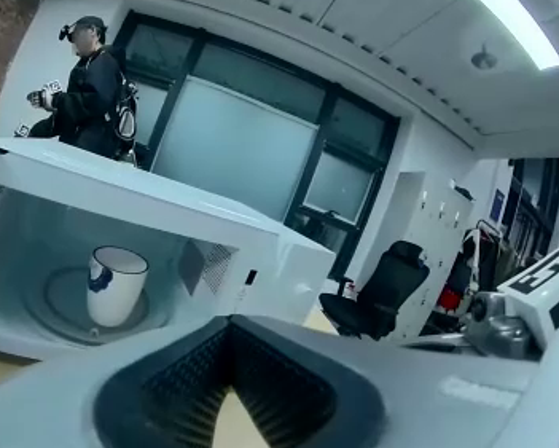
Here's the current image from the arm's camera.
Input: How far is the white cup seen at (115, 284) located from the spot at (263, 5), in centimeters?
Output: About 290 cm.
Input: How far is the spot at (426, 260) located from the spot at (295, 168), in centimeters?
Output: About 176 cm.
Input: How far is the spot at (180, 348) located from the spot at (416, 74), in centimeters?
Output: About 332 cm.
Input: How far is the spot at (397, 125) located from the spot at (422, 78), in centimeters?
Output: About 67 cm.
Input: i need the depth for the white cup seen at (115, 284)
(Unit: centimeters)
Output: About 24 cm.
Input: Could you estimate how far the spot at (397, 125) is from the camera, in centimeters?
Output: About 297 cm.
